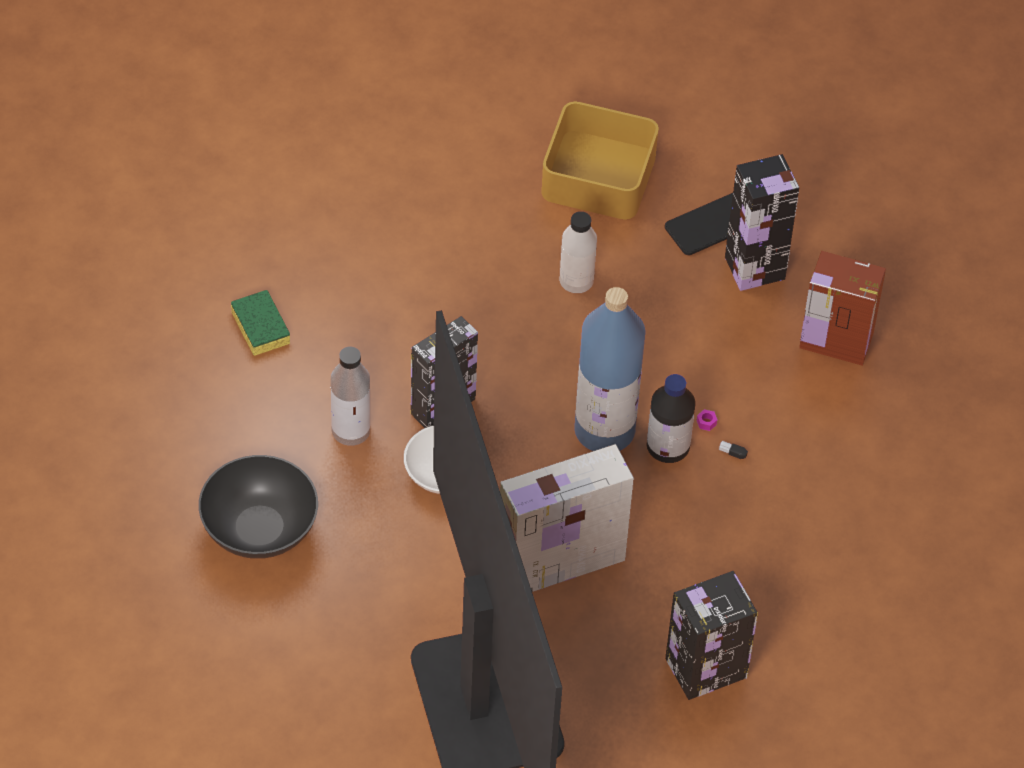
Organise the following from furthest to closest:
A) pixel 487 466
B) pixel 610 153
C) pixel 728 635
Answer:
pixel 610 153 > pixel 728 635 > pixel 487 466

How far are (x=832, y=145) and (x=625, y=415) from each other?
675mm

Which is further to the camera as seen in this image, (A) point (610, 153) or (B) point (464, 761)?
(A) point (610, 153)

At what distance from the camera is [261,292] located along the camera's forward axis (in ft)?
16.234

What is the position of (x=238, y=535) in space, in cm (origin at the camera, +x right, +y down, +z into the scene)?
(-38.3, 21.2, 471.9)

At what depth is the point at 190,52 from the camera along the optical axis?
5.257 meters

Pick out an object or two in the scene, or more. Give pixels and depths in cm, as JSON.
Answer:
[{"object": "bin", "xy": [599, 160], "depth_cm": 514.7}]

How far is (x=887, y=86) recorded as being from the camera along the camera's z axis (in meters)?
5.259

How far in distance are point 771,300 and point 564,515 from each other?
621 millimetres

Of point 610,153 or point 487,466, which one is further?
point 610,153

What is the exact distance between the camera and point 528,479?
454.7cm

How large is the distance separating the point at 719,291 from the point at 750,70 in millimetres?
444

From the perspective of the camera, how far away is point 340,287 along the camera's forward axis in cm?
499.1

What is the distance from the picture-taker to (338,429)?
479.9 cm

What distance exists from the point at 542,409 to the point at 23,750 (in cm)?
90.7

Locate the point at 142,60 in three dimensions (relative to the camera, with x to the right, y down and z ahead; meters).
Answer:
(-0.575, -0.503, 5.244)

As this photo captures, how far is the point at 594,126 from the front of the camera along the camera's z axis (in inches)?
203.16

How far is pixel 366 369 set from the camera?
186.57 inches
